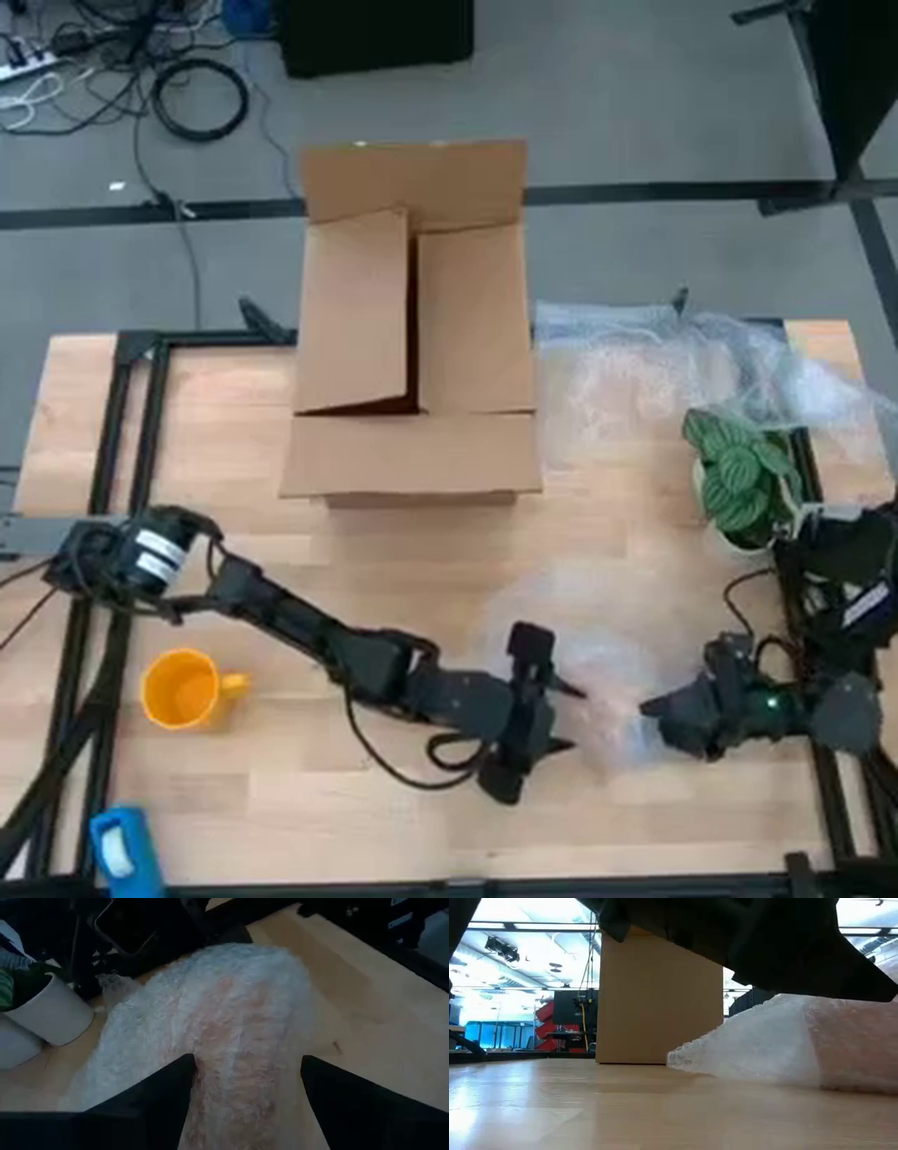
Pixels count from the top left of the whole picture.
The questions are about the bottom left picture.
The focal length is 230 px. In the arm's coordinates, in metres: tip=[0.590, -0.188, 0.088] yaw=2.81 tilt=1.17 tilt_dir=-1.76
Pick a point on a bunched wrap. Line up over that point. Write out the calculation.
Bunched wrap: pixel (245, 1101)
Spot straight below the gripper: (247, 1065)
Error right in the image ≈ -0.004 m
Error up in the image ≈ -0.014 m
Image right, in the arm's axes = (cos(yaw), sin(yaw)) = (cos(2.81), sin(2.81)) = (-0.946, 0.326)
Image up, in the arm's axes = (-sin(yaw), cos(yaw)) = (-0.326, -0.946)
Move = error right · image right + error up · image up = -0.004 · (-0.946, 0.326) + (-0.014) · (-0.326, -0.946) = (0.008, 0.012) m
New position = tip + move = (0.590, -0.188) + (0.008, 0.012) = (0.598, -0.176) m
Length of the move = √(0.008² + 0.012²) = 0.014 m
Already lined up (within 0.02 m)? 0.014 < 0.02, so yes
